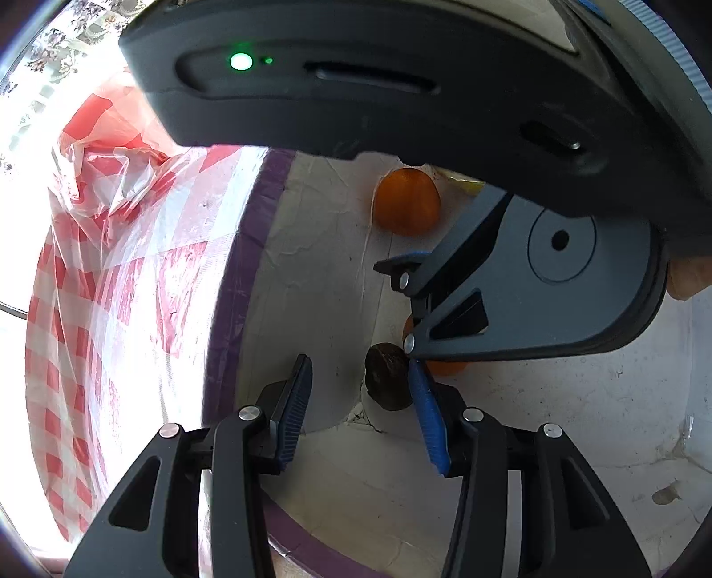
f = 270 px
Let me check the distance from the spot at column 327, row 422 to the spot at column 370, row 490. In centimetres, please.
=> 5.4 centimeters.
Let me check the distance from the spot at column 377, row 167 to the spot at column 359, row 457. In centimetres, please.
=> 17.9 centimeters.
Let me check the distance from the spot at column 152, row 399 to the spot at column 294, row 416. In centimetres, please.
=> 9.3 centimeters.
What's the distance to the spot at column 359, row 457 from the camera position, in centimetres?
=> 11.9 centimeters.
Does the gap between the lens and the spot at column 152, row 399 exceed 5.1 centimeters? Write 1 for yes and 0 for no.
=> 1
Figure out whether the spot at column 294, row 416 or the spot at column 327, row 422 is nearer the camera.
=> The spot at column 294, row 416.
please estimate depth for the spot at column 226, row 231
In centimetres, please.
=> 10.4 centimeters.
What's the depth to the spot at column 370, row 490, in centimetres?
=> 9.1 centimeters.
